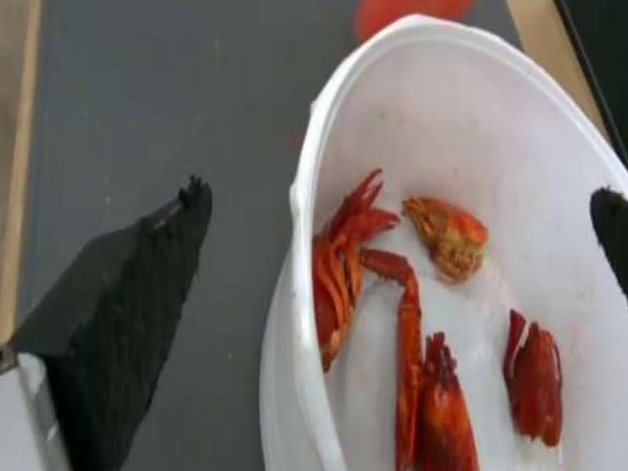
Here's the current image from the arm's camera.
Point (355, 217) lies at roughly 23.2 cm from the camera.
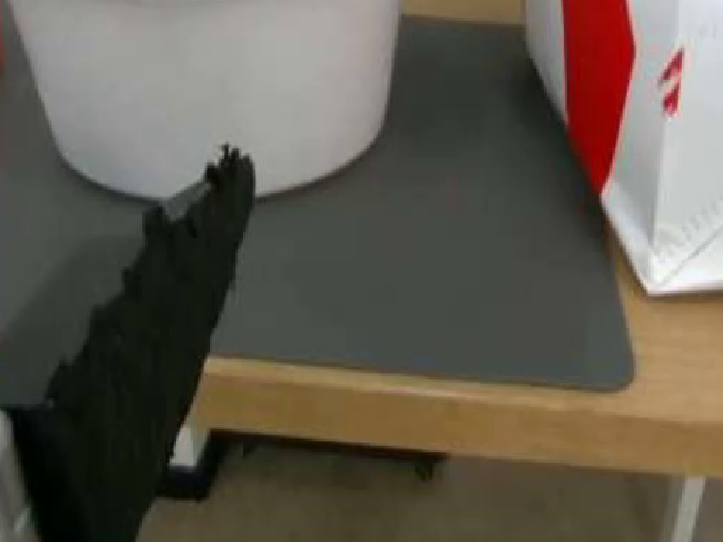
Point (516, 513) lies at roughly 123.8 cm from the camera.
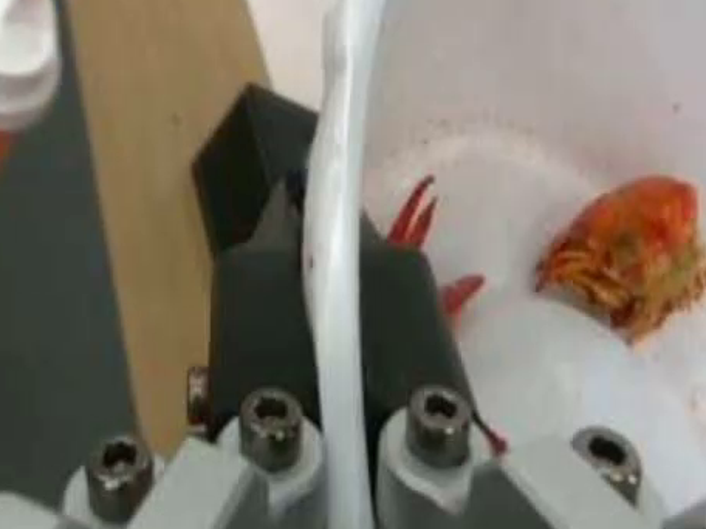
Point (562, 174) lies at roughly 22.5 cm from the camera.
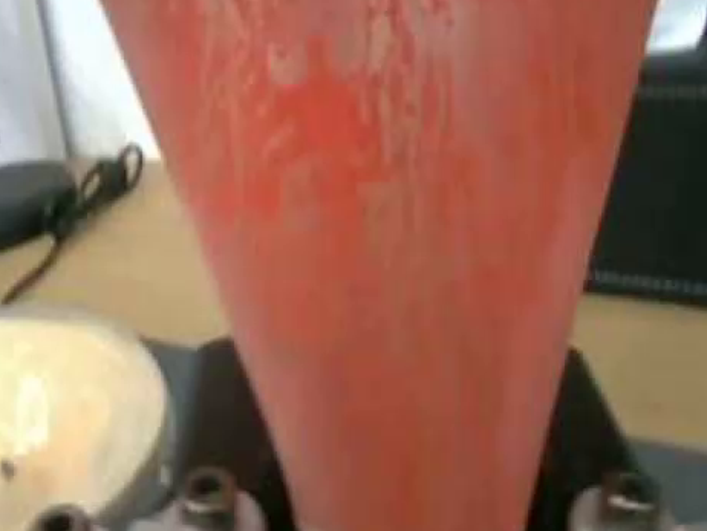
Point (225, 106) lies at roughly 7.0 cm from the camera.
